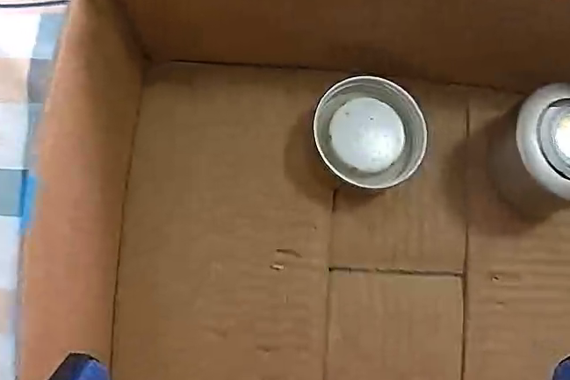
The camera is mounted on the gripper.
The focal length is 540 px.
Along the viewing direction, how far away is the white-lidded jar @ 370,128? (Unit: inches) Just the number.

11.2

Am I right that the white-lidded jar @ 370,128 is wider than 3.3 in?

nope

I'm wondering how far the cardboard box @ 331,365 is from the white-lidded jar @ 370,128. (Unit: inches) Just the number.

5.1

